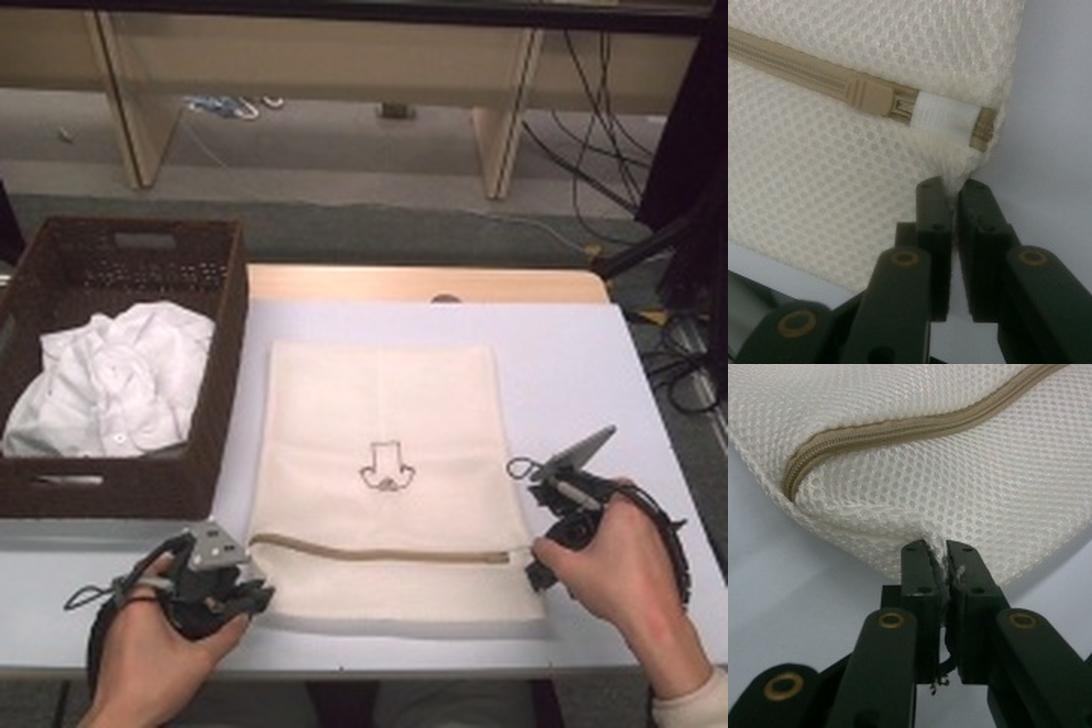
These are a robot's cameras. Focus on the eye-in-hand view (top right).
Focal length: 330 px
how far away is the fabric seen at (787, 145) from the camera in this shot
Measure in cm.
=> 13.4 centimeters
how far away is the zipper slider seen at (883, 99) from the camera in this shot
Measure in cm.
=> 10.9 centimeters
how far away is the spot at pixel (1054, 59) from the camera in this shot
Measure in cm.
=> 12.4 centimeters
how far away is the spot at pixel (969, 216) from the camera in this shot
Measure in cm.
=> 8.4 centimeters
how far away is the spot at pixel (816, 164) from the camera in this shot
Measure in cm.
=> 13.1 centimeters
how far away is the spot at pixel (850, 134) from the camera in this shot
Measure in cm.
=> 12.1 centimeters
